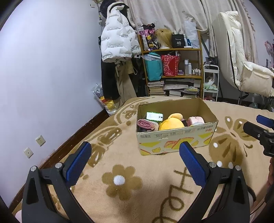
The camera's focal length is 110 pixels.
Checking: how far is the blanket seen at (120,164) from my camera right now? I need it in cm. Answer in a sentence. Looking through the camera, the blanket seen at (120,164) is about 30.6 centimeters away.
For this image, determine the depth of the yellow plush seen at (171,124). I need it in cm. Answer in a sentence. The yellow plush seen at (171,124) is at a depth of 30.3 centimeters.
Need depth of point (87,55) from the camera. I need it in cm. Answer in a sentence. In this image, the depth of point (87,55) is roughly 109.6 centimeters.
